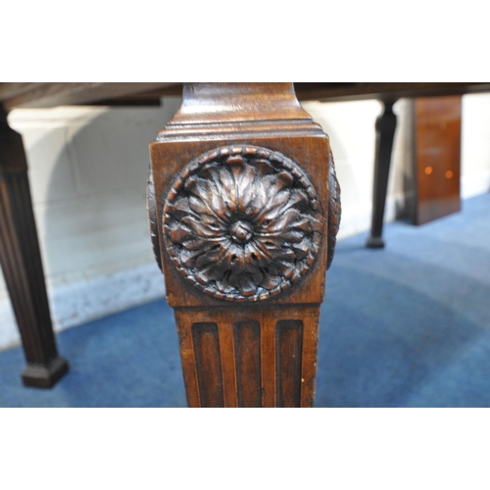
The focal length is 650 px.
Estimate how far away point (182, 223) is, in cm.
66.0
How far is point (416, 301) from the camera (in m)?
1.529
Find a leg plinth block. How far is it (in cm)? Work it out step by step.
Location: (45, 373)
Edges: (23, 381), (68, 366)
Span in pixels = sqrt((68 - 23)^2 + (381 - 366)^2) = 47 px
Real span: about 9.0 cm
Distance from the camera = focal length * real span / span in pixels = 650 * 9.0 / 47 = 124.5 cm
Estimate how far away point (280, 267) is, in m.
0.668
